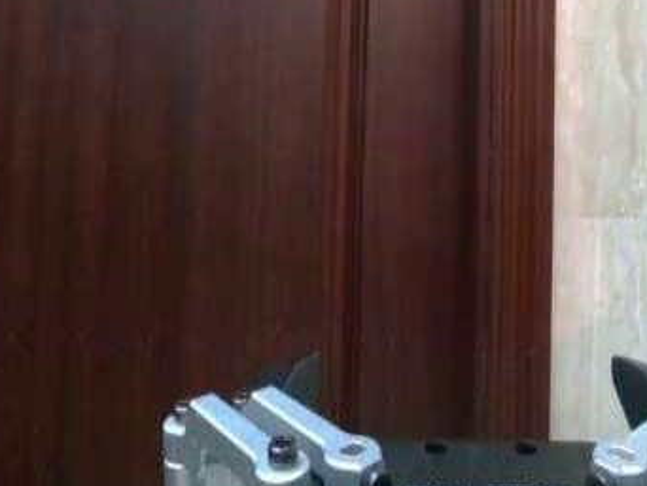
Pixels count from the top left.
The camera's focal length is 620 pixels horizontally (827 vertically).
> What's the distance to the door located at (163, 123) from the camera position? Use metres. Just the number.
0.721
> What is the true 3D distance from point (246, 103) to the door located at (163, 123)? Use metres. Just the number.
0.091
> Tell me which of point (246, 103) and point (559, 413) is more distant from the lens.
point (246, 103)
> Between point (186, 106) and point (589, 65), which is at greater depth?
point (186, 106)
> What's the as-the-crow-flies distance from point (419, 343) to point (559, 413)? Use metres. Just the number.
0.175
